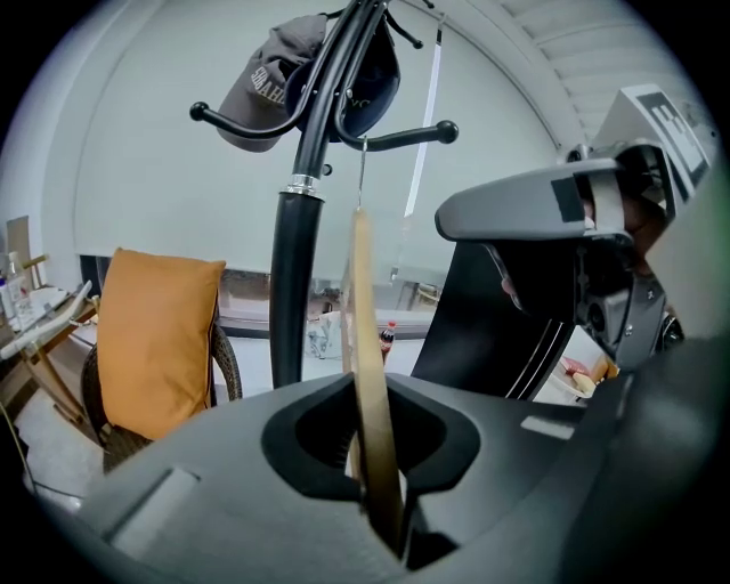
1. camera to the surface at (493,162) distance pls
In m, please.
0.722 metres
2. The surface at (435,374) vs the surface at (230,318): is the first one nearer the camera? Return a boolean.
True
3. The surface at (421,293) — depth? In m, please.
1.337 metres
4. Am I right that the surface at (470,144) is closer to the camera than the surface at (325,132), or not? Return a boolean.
False
